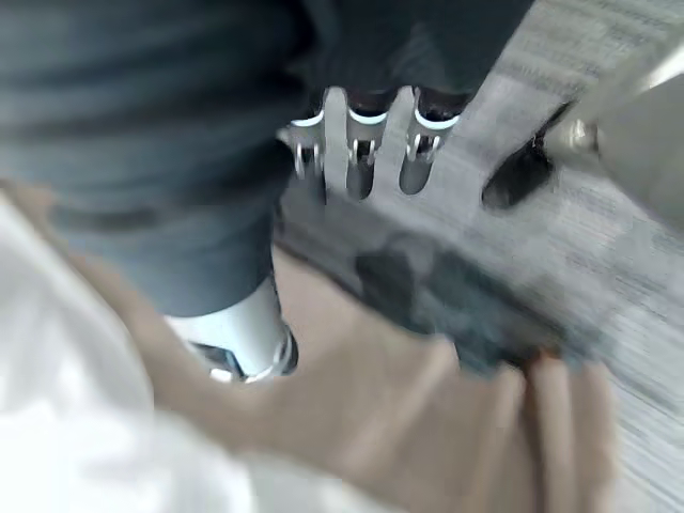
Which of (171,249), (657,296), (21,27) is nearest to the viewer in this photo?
(21,27)

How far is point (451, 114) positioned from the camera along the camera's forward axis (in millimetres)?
115

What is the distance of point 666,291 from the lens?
1.872ft

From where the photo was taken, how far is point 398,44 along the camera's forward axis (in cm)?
6.4

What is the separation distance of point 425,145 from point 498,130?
2.015 ft

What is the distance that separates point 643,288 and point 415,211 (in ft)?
1.45

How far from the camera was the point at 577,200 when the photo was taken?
1.979ft

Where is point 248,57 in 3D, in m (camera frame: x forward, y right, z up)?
(0.050, -0.013, 0.033)

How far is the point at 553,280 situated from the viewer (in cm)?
63.7

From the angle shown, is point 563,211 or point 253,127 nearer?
point 253,127

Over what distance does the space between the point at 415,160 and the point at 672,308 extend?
2.342ft

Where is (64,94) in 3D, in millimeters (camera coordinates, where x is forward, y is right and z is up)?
(55, -46, 30)

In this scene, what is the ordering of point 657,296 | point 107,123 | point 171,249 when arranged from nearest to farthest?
point 107,123, point 171,249, point 657,296

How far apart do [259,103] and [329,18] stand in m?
0.02

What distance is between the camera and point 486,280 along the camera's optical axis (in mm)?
687

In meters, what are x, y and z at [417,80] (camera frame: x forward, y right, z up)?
(0.074, 0.019, 0.043)

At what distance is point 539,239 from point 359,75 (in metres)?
0.69

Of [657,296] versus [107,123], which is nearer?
[107,123]

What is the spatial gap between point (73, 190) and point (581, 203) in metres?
0.75

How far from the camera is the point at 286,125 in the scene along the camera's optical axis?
2.59 inches

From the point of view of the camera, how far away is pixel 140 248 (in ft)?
0.25

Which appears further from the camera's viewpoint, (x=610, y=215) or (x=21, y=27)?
(x=610, y=215)

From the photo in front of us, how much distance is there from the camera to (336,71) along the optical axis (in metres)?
0.07
